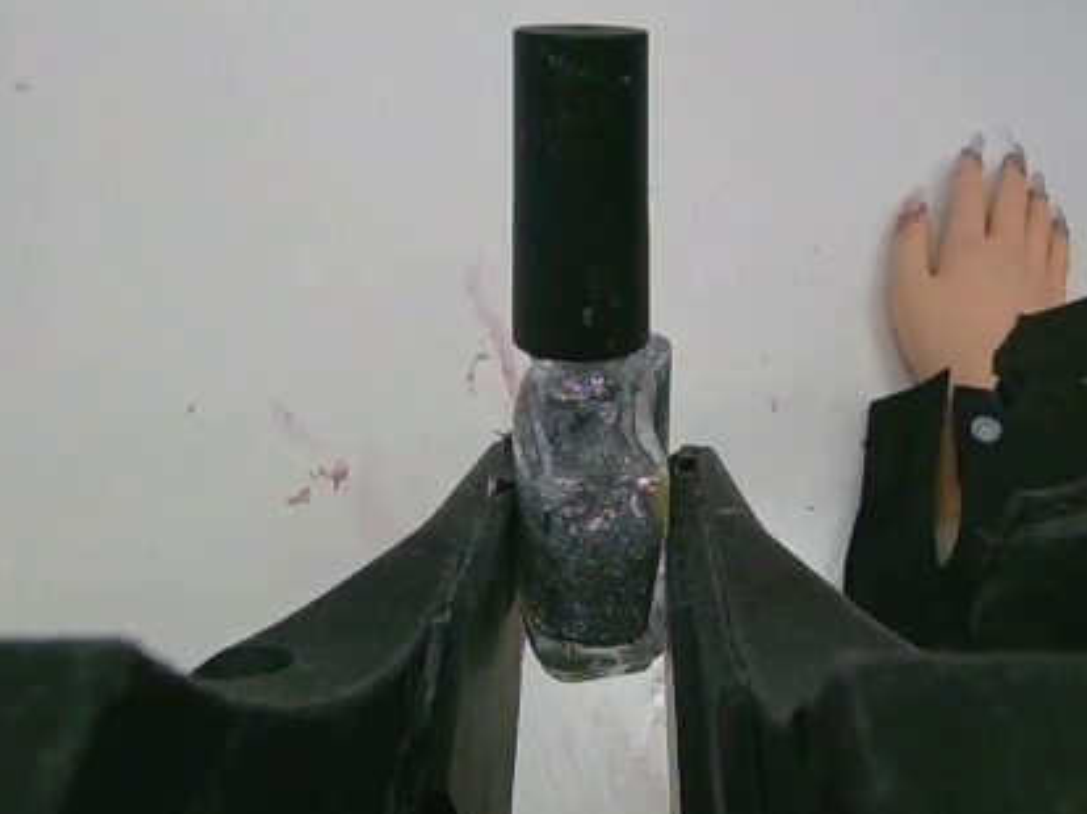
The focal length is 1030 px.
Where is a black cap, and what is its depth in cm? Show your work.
Pixel: (578, 93)
Edges: (580, 27), (580, 361)
Size in pixels = 361 - 27 = 334 px
Real size ≈ 3.5 cm
Depth = focal length × real size / size in pixels = 1030 × 3.5 / 334 = 10.8 cm
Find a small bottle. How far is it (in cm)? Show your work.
Pixel: (589, 426)
Edges: (590, 27), (590, 678)
Size in pixels = 678 - 27 = 651 px
Real size ≈ 7.4 cm
Depth = focal length × real size / size in pixels = 1030 × 7.4 / 651 = 11.7 cm
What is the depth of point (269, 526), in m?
0.380
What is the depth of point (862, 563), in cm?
40.9
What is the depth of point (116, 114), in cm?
45.7
